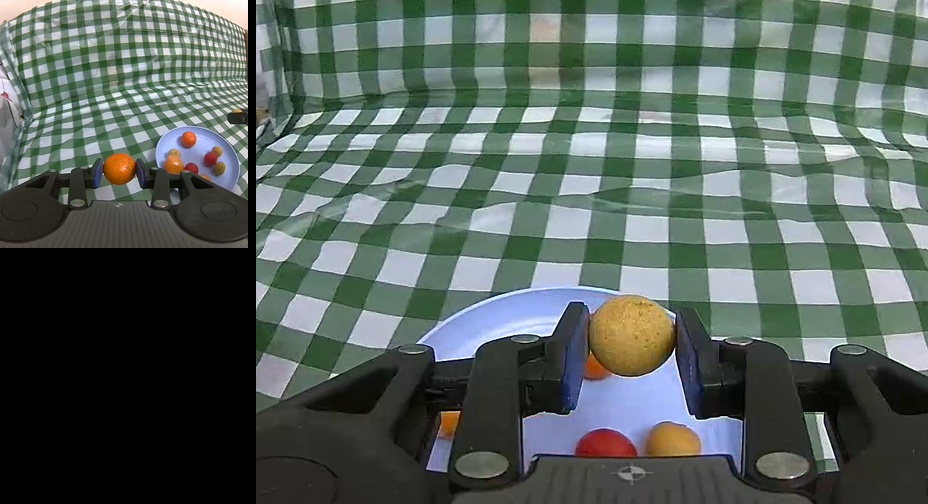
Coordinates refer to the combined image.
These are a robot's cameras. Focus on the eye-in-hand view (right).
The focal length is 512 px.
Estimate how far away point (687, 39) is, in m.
0.52
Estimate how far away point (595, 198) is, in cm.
41.9
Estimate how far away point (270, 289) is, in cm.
31.9
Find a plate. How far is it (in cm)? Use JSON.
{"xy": [502, 320], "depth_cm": 30.4}
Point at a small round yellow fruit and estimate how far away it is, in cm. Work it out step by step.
Location: (632, 334)
Endpoints: (632, 295), (632, 377)
Size in the image = 377 − 295 = 82 px
True size ≈ 2.3 cm
Distance from the camera = focal length × true size / size in the image = 512 × 2.3 / 82 = 14.4 cm
